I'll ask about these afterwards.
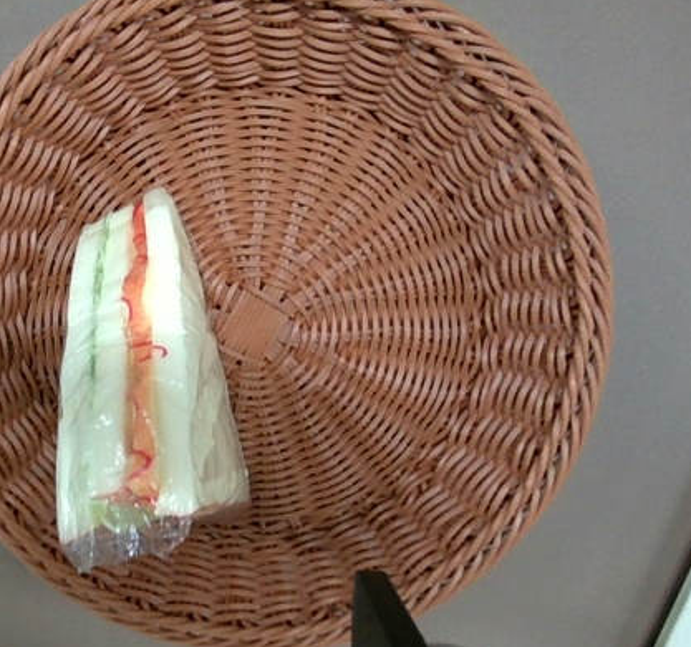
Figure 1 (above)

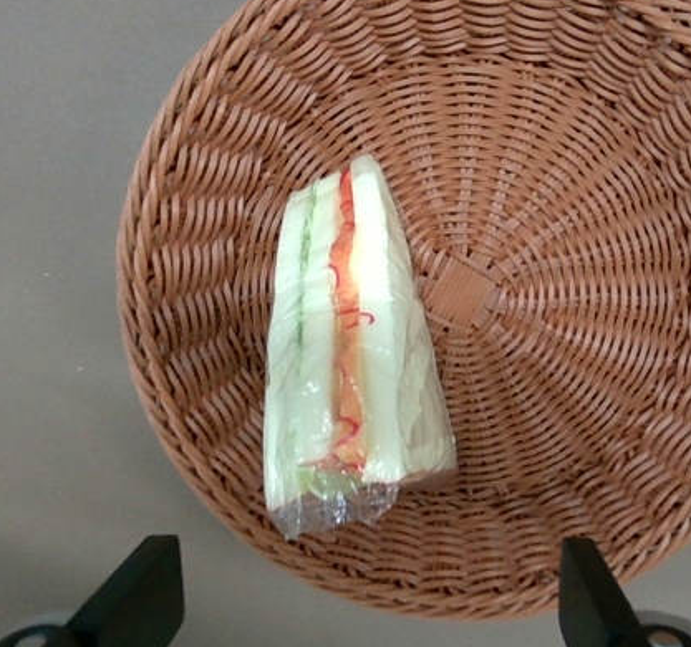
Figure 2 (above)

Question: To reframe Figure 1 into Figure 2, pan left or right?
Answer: left

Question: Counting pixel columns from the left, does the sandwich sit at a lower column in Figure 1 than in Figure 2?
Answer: yes

